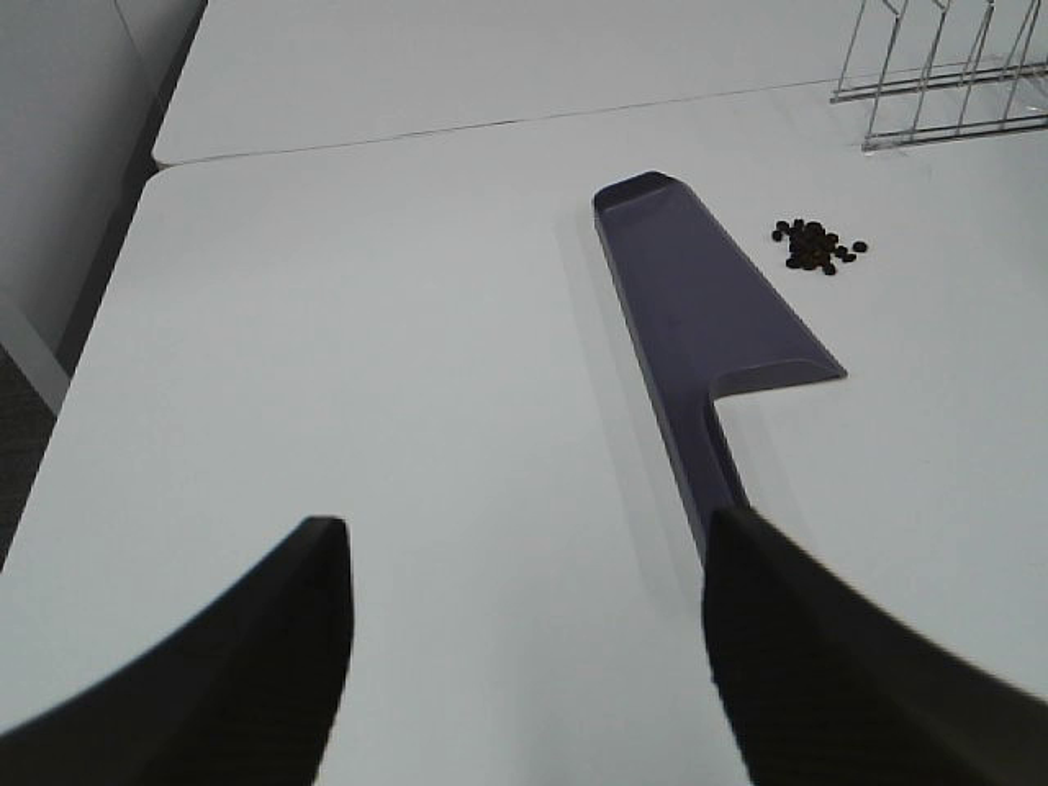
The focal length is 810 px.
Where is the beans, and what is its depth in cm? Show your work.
Pixel: (816, 246)
Opposite edges: (772, 239), (857, 254)
Size in the image = √((857 - 772)² + (254 - 239)²) = 86 px
Actual size ≈ 5.7 cm
Depth = focal length × actual size / size in the image = 810 × 5.7 / 86 = 53.7 cm
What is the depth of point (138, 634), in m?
0.404
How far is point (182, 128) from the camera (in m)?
0.742
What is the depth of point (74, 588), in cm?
42.5
